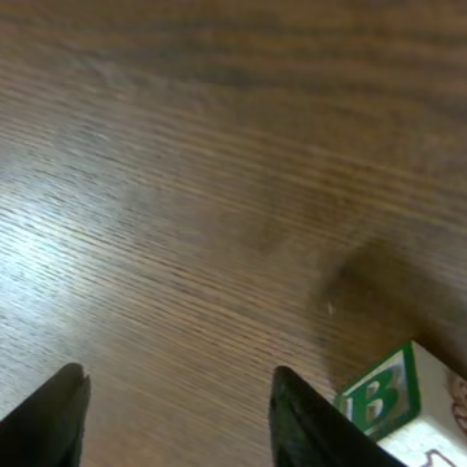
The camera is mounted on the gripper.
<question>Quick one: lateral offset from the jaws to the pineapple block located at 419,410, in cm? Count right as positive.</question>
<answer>5.1</answer>
